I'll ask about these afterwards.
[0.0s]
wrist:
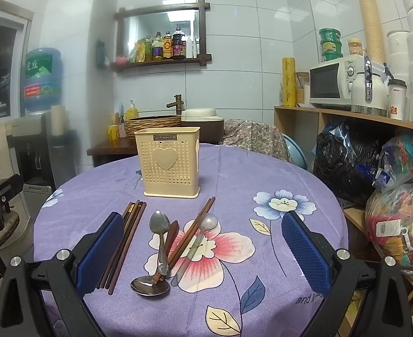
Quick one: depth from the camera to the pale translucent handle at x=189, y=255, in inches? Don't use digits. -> Eleven inches.
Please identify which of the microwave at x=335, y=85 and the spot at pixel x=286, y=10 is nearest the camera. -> The microwave at x=335, y=85.
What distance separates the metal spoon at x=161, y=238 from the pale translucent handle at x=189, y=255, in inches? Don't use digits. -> Two inches.
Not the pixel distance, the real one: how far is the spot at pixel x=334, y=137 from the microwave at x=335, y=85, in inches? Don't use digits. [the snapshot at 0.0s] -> Twelve inches.
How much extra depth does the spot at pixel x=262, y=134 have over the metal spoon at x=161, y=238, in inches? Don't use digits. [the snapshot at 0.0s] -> Twenty-nine inches.
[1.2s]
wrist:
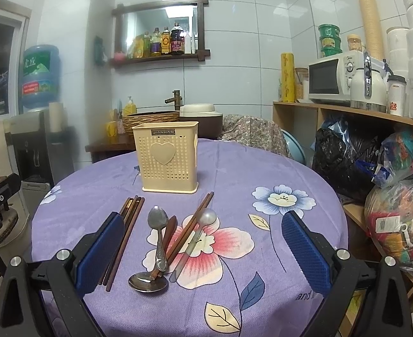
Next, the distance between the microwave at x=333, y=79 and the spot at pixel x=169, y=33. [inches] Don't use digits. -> Forty-five inches.
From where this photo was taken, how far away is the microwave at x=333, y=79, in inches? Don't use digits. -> Thirty-one inches.
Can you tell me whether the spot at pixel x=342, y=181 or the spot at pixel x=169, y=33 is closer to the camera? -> The spot at pixel x=342, y=181.
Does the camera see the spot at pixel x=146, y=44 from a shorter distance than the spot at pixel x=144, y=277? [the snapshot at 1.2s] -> No.
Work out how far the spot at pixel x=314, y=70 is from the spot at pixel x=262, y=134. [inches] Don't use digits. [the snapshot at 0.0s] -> Twenty-one inches.
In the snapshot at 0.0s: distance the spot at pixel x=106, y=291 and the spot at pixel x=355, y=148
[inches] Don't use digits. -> Thirty-five inches.
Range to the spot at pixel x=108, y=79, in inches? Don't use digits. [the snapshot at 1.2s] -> Fifty inches.
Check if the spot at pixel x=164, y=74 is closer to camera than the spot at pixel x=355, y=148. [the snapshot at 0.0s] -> No.
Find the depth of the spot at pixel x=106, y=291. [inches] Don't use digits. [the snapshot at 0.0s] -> Eight inches.
